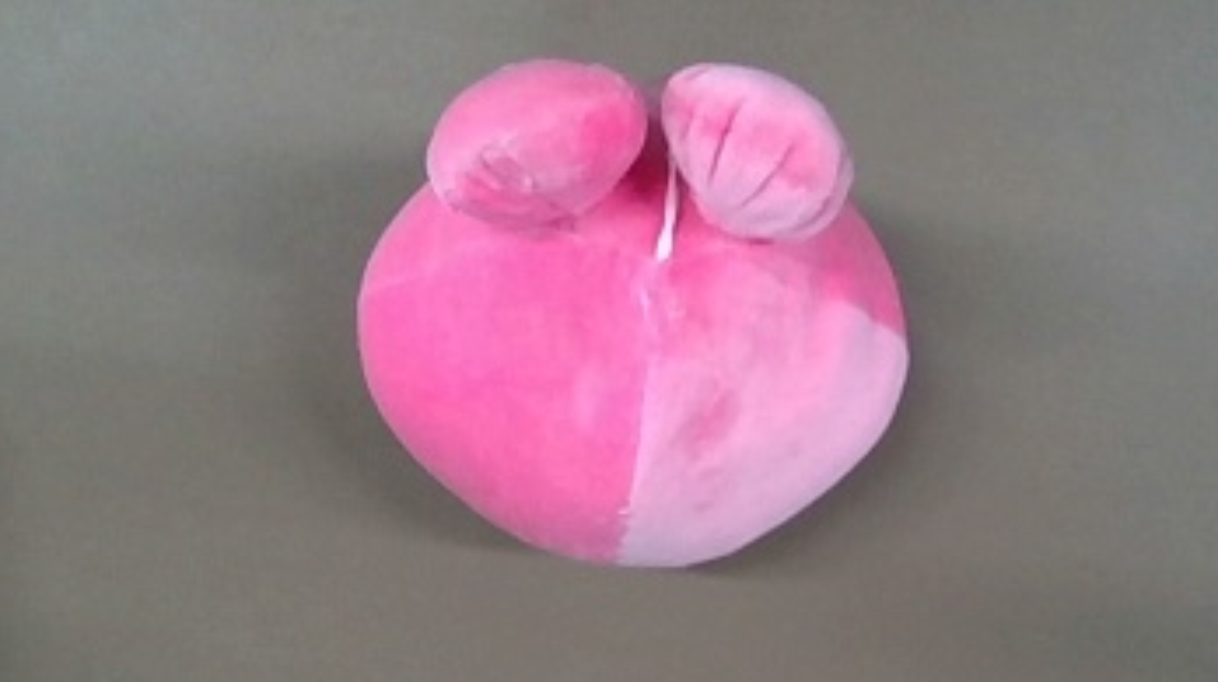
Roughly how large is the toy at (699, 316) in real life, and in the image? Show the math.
Physical size ~ 18.2 cm
Edge pixels: (358, 309), (904, 321)
Size in pixels = sqrt((904 - 358)**2 + (321 - 309)**2) = 546 px
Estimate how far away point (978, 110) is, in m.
0.517
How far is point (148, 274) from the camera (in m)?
0.532
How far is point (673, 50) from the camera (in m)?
0.513
